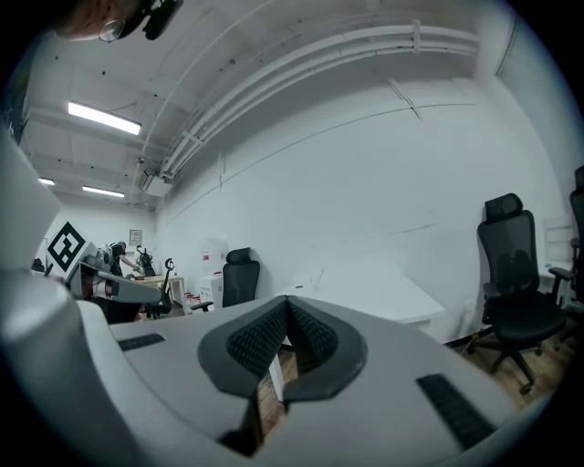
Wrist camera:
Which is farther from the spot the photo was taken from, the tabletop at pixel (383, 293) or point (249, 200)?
Point (249, 200) sits farther back.
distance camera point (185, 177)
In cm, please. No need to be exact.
Depth: 280 centimeters.
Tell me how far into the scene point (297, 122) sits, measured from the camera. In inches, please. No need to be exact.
Around 54 inches.
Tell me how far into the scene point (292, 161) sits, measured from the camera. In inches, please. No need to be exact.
That's 53 inches.
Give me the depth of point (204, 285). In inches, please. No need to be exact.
It's roughly 57 inches from the lens.
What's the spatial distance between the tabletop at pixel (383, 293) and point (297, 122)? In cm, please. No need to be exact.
That's roughly 183 centimeters.
